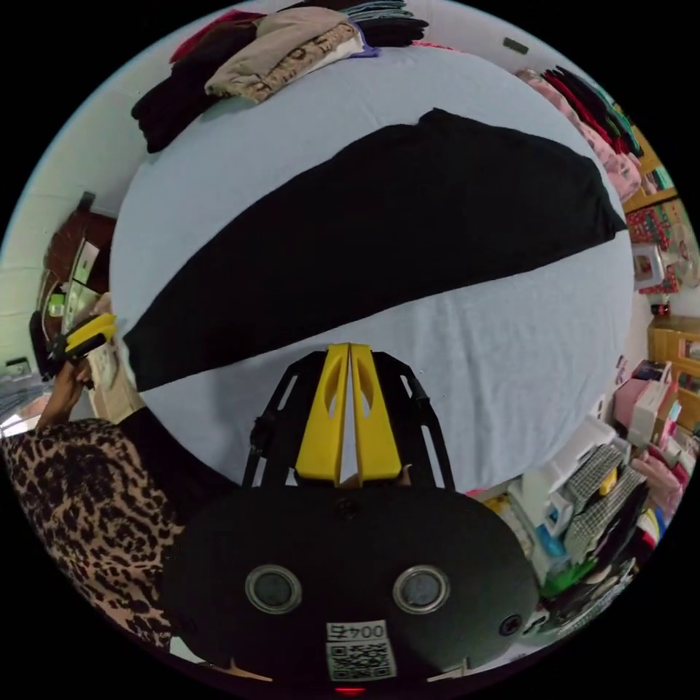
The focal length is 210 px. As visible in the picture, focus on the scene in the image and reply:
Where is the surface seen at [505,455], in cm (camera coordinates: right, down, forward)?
(21.1, 13.3, 21.6)

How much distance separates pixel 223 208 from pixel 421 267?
0.316 metres

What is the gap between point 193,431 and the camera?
12.07 inches

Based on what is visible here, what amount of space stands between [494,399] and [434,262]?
181 mm

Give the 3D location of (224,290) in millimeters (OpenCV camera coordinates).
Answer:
(-172, -91, 237)

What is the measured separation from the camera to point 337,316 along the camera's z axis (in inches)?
9.39

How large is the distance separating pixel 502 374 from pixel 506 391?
2.4 cm

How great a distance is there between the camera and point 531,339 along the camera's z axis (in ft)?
0.648

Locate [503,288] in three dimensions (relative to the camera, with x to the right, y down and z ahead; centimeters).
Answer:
(18.0, -8.3, 19.7)

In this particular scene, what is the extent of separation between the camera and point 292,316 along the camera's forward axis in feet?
0.800

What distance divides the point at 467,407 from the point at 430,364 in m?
0.073

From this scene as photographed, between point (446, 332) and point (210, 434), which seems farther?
point (210, 434)

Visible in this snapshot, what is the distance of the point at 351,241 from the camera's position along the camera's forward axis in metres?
0.213

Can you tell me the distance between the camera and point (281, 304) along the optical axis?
241 millimetres

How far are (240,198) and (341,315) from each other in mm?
251

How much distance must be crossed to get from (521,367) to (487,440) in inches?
4.09

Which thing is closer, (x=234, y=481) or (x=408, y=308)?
(x=408, y=308)

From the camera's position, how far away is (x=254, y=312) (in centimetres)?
24.5

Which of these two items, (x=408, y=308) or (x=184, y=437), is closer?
(x=408, y=308)

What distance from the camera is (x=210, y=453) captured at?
1.011 feet

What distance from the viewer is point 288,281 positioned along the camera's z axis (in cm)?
23.2
